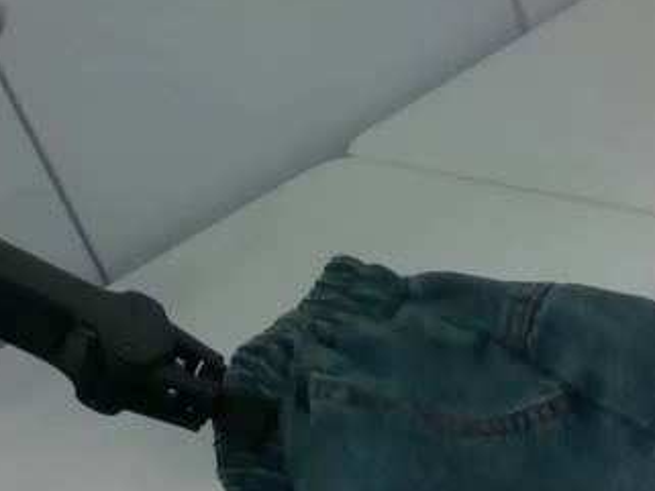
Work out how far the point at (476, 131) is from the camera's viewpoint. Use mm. approximately 848 millimeters
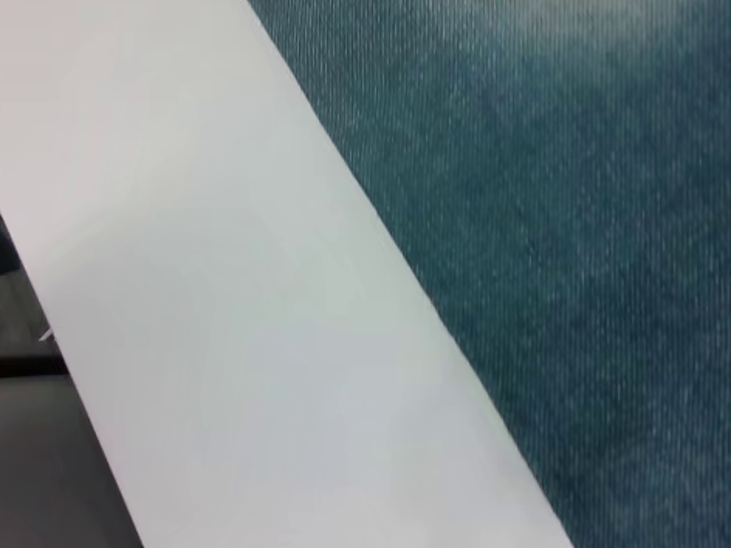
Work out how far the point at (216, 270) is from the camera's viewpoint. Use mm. approximately 250 millimeters
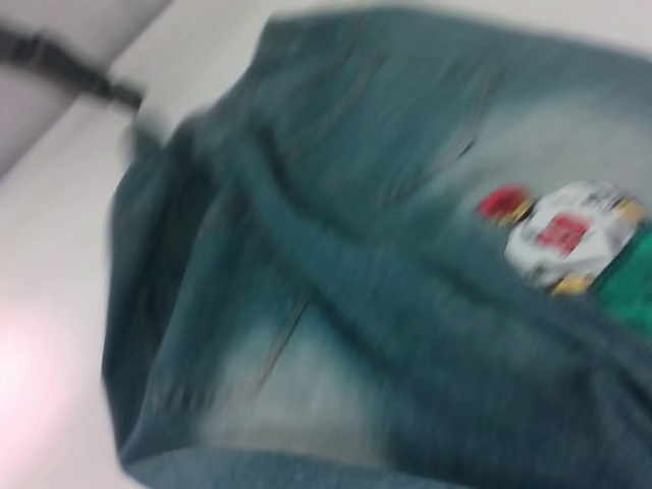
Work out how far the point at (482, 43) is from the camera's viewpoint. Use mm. approximately 434 millimeters
